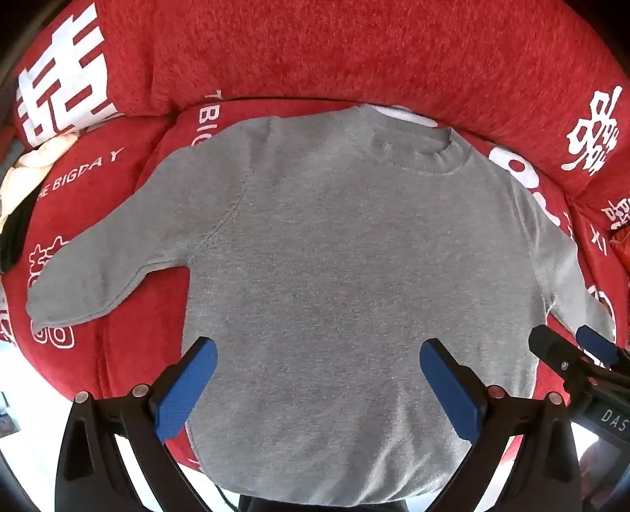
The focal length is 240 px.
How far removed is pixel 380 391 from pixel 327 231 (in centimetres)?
15.2

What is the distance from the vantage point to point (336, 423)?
18.4 centimetres

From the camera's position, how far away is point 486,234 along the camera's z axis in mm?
225

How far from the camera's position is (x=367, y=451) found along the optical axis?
177 mm

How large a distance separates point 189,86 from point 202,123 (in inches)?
2.38

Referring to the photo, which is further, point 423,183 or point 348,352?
point 423,183

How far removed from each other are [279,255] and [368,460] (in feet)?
0.709

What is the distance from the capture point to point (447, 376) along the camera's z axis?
77mm

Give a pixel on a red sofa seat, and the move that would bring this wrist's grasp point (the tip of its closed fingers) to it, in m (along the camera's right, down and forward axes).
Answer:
(118,355), offset (-0.235, 0.071, 0.075)

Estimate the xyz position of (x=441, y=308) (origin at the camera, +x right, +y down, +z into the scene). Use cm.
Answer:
(12.0, 4.0, 20.6)

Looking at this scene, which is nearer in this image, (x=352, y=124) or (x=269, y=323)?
(x=269, y=323)

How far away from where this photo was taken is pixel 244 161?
0.226 meters

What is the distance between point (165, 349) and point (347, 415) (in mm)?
187

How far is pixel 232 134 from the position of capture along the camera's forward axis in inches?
9.29

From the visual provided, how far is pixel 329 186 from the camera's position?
227mm

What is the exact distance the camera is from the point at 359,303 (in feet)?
0.674

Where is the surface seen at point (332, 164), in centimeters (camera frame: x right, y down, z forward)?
(1.7, -10.4, 23.2)
